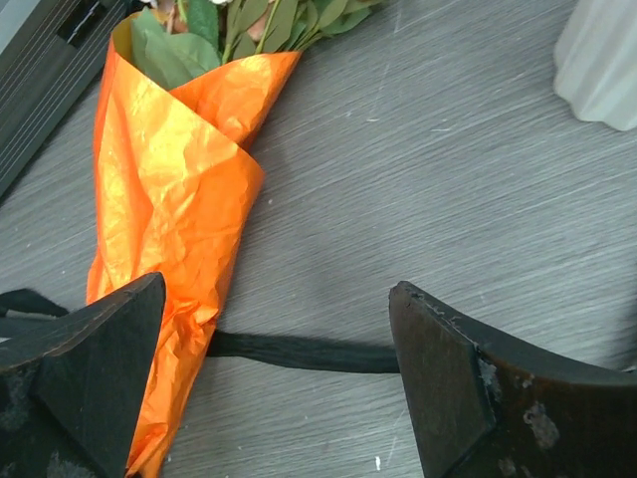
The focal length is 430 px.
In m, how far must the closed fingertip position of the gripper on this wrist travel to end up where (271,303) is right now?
0.172

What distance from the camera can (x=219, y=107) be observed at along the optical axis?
273 mm

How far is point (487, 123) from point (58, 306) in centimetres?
37.9

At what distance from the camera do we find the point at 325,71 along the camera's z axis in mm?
332

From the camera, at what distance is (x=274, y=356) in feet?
1.008

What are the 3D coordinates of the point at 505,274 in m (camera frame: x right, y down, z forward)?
(0.116, 0.022, 0.279)

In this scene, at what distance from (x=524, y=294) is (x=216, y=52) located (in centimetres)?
25.1

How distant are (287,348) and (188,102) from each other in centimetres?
17.9

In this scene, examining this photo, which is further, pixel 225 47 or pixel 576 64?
pixel 225 47

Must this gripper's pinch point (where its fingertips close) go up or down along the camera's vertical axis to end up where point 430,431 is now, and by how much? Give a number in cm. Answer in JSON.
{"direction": "down", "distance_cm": 3.2}

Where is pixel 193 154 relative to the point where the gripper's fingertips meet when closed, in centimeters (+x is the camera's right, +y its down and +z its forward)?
(-5.9, -6.7, 10.2)

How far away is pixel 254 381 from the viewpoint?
0.311 metres

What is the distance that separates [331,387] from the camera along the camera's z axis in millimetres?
296

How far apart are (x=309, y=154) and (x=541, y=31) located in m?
0.173

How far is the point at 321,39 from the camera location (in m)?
0.336

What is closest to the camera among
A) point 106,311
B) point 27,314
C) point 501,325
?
point 106,311

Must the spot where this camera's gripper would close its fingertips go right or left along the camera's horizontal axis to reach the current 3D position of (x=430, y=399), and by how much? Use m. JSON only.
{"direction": "right", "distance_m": 0.044}

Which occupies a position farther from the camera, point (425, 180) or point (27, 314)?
point (27, 314)

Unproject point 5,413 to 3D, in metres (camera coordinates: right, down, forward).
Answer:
(-0.048, 0.027, 0.062)

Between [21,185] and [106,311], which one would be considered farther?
[21,185]

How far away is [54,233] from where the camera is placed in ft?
1.251

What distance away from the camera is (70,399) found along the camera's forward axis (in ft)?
0.268

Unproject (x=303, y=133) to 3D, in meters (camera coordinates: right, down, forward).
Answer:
(-0.012, -0.080, 0.329)

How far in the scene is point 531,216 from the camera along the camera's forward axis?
27.9 cm

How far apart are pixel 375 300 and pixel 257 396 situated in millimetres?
111

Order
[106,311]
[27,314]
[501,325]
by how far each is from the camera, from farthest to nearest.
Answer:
1. [27,314]
2. [501,325]
3. [106,311]
